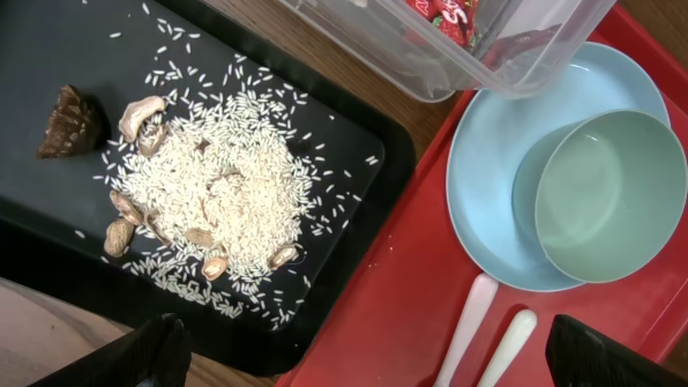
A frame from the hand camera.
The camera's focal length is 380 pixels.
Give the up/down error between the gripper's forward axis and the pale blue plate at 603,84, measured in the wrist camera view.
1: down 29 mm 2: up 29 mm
2
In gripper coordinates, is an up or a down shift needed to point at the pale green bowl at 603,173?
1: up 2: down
2
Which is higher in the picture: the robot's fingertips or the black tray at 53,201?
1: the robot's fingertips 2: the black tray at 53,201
2
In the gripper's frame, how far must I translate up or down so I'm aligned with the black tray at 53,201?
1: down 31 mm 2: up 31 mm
1
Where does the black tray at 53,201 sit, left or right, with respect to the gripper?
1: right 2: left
2
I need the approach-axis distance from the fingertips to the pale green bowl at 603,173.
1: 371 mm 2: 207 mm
2
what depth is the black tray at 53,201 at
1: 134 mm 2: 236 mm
2
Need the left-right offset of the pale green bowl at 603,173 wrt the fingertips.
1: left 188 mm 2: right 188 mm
2
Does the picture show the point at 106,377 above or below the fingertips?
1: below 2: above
1
